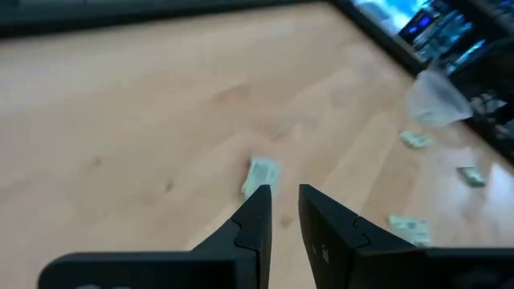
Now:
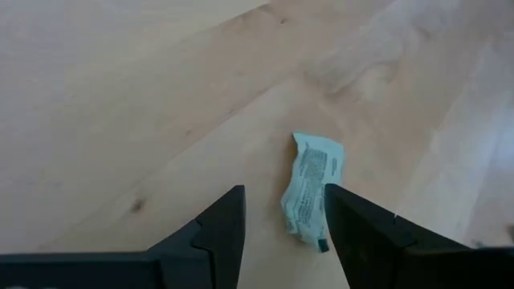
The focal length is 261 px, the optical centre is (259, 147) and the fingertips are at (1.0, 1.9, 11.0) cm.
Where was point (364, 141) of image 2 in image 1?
[292, 162]
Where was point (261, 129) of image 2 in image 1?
[231, 153]
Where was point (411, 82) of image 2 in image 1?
[325, 131]
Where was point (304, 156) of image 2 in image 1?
[255, 168]
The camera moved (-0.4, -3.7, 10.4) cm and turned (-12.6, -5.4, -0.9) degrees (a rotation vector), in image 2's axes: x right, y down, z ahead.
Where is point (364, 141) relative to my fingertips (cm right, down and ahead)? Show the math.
In image 1: (292, 162)
Lens distortion: small
Without the rotation = (292, 162) rotated by (12.6, 5.4, 0.9) degrees = (318, 105)
Disparity in x = 318 - 364 = -46 px
Pixels from centre = 318 - 259 = 59 px
Depth = (focal length × move right - pixels from centre × move ahead) / disparity = (261 × (-0.4) - 59 × 10.4) / (-46) = (-104.4 - 613.6) / (-46) = -718 / (-46) = 15.6 cm
Right of the camera = (x - centre x) × depth / focal length = (364 - 259) × 15.6 / 261 = 6.3 cm
Down from the camera = (y - centre y) × depth / focal length = (141 - 147) × 15.6 / 261 = -0.4 cm
Offset = (right, down, depth) - fingertips = (6.3, -0.4, 15.6) - (1.0, 1.9, 11.0) = (5.3, -2.3, 4.6) cm
Is that point where the fingertips would close? no
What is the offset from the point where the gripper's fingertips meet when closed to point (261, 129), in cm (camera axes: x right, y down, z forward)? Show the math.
In image 1: (231, 153)
Lens distortion: small
Without the rotation = (231, 153) rotated by (12.6, 5.4, 0.9) degrees = (256, 95)
Disparity in y = 95 - 129 = -34 px
Pixels from centre = 95 - 147 = -52 px
Depth = (focal length × move down - pixels from centre × move ahead) / disparity = (261 × (-3.7) - (-52) × 10.4) / (-34) = (-965.7 - (-540.8)) / (-34) = -424.9 / (-34) = 12.5 cm
Right of the camera = (x - centre x) × depth / focal length = (261 - 259) × 12.5 / 261 = 0.1 cm
Down from the camera = (y - centre y) × depth / focal length = (129 - 147) × 12.5 / 261 = -0.9 cm
Offset = (right, down, depth) - fingertips = (0.1, -0.9, 12.5) - (1.0, 1.9, 11.0) = (-0.9, -2.8, 1.5) cm
Is that point where the fingertips would close? no
